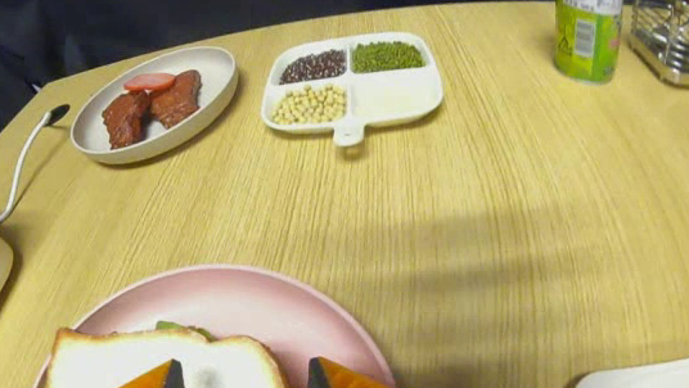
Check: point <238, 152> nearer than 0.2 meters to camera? Nope
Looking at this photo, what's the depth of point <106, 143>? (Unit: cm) About 40.5 centimeters
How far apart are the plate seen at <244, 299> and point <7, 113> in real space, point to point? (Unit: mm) About 1008 millimeters
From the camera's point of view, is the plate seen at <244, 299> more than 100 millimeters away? Yep
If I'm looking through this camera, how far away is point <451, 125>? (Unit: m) About 0.337 meters
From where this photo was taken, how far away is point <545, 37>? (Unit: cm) About 42.6 centimeters
